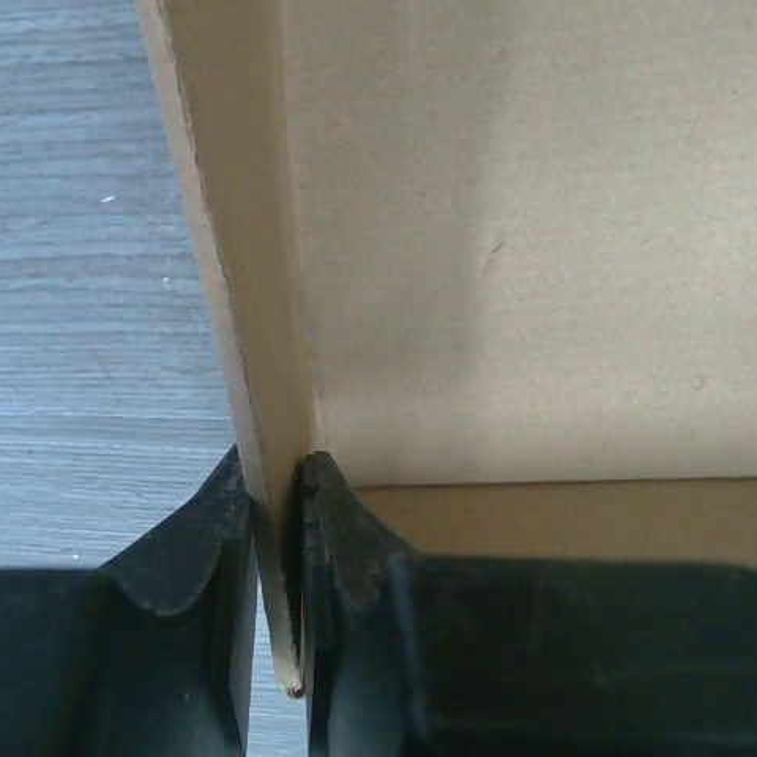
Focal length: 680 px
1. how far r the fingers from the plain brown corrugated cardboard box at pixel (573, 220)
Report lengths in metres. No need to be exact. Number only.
0.08
